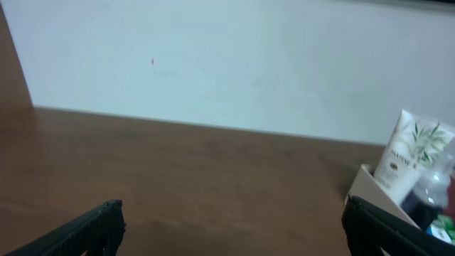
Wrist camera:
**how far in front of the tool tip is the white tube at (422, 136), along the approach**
20.9cm

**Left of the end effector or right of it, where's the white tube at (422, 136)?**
Right

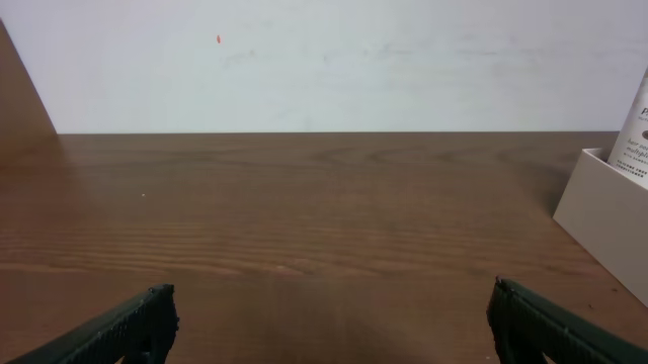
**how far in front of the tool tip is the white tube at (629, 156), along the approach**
20.5cm

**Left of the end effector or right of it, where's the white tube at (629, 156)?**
Right

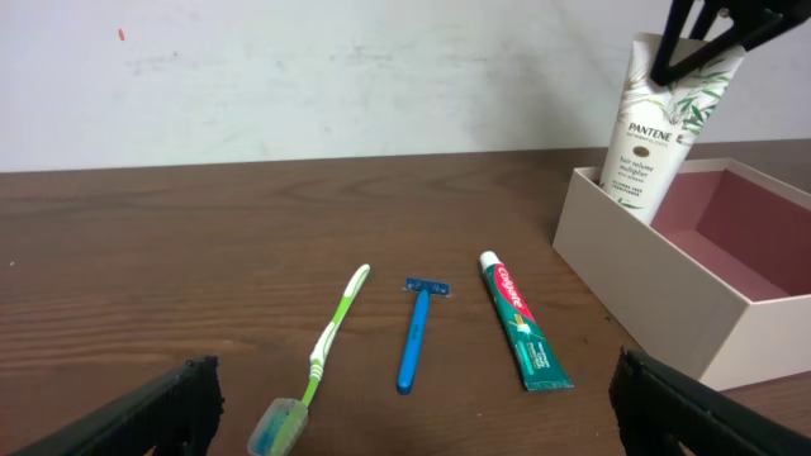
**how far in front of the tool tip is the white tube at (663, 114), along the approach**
24.2cm

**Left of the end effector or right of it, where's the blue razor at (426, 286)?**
Right

